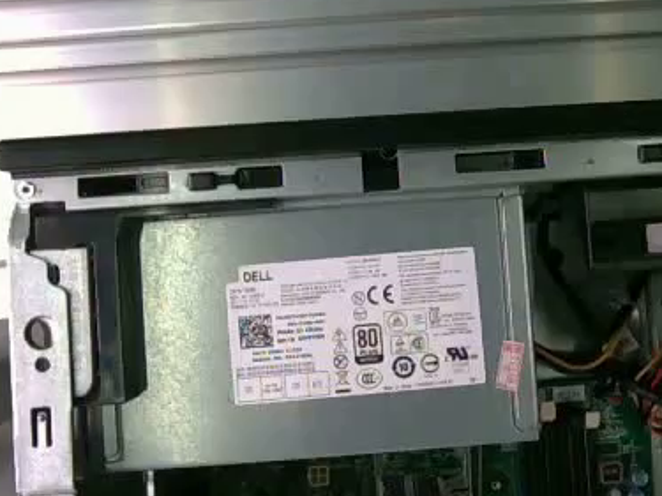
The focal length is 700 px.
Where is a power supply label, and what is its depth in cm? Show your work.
Location: (371, 323)
Endpoints: (230, 336), (478, 316)
Span in the image = √((478 - 230)² + (336 - 316)²) = 249 px
Physical span ≈ 7.6 cm
Depth = focal length × physical span / span in the image = 700 × 7.6 / 249 = 21.4 cm
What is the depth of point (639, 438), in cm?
35.9
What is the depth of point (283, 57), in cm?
37.9
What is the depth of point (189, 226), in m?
0.21
